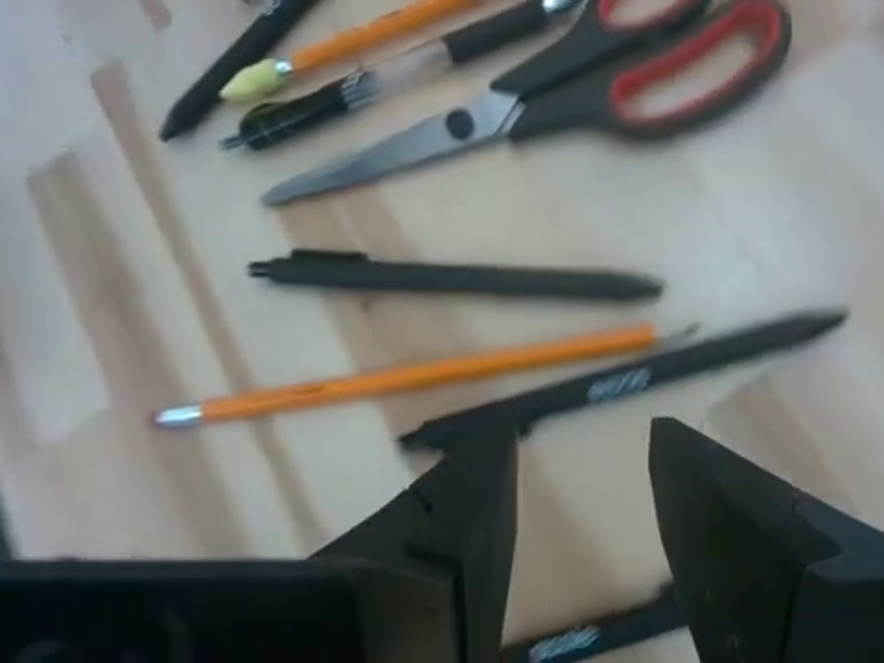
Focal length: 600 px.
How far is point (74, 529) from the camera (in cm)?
21.1
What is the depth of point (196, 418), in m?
0.211
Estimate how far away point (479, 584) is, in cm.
6.9
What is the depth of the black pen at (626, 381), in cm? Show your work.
Actual size: about 14.7 cm
Edge pixels: (408, 448), (845, 315)
Apparent size = sqrt((845 - 408)^2 + (448 - 315)^2) = 457 px
Depth = focal length * actual size / apparent size = 600 * 14.7 / 457 = 19.3 cm
